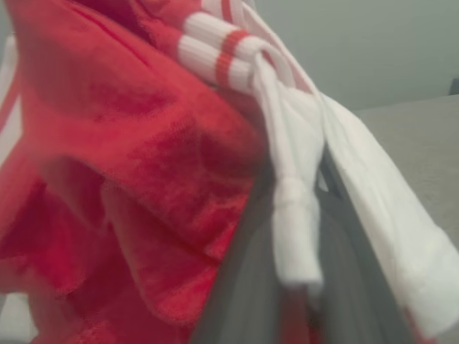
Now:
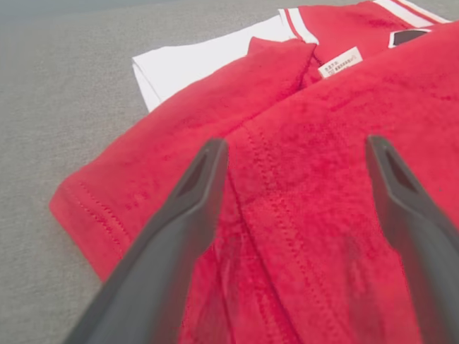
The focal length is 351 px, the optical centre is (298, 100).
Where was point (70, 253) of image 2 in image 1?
out of view
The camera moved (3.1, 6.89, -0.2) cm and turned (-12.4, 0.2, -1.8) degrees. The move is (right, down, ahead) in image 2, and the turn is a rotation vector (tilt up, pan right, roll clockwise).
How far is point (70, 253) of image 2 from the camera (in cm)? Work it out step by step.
Match in image 1: out of view, so can't triangulate
Depth by eye ≈ 14.7 cm
